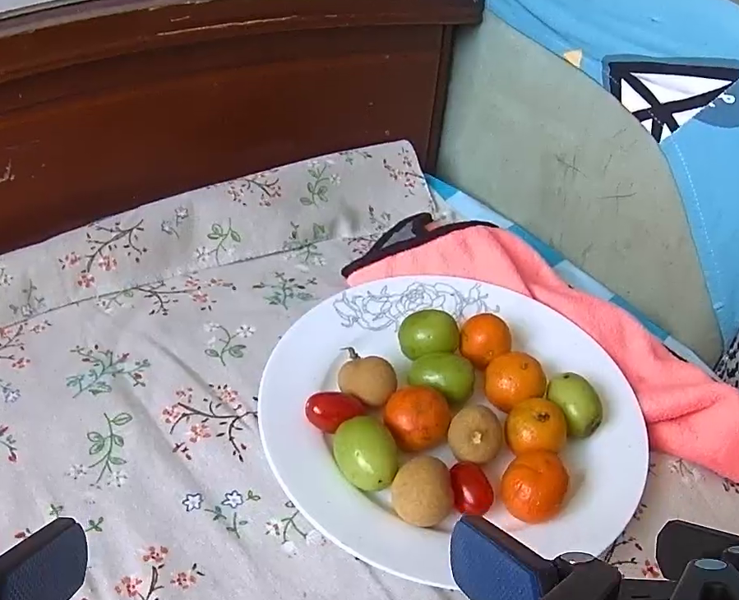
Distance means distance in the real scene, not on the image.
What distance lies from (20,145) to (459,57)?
1.239ft

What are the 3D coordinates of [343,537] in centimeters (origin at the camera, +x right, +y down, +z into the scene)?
(-0.9, 9.7, 23.9)

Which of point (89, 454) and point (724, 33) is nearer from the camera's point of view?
point (89, 454)

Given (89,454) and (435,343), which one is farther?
(435,343)

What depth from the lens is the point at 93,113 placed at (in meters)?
0.36

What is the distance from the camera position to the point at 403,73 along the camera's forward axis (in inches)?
19.66

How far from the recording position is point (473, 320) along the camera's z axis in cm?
32.9

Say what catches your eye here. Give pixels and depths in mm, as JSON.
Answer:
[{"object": "floral cloth", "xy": [7, 385], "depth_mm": 300}, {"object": "white plate", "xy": [557, 346], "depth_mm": 348}, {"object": "wooden cabinet", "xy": [172, 97], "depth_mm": 389}]

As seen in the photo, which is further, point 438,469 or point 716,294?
point 716,294

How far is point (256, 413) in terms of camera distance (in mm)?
303

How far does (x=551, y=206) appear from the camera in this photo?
49.6 cm

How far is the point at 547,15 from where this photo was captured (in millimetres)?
431

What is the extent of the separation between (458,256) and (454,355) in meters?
0.10

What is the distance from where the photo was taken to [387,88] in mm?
498

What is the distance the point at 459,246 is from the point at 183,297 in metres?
0.18

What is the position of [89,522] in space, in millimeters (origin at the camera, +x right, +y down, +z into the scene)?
(-124, 99, 241)

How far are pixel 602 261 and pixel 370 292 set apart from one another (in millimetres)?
214

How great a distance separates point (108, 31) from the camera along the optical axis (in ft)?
1.06
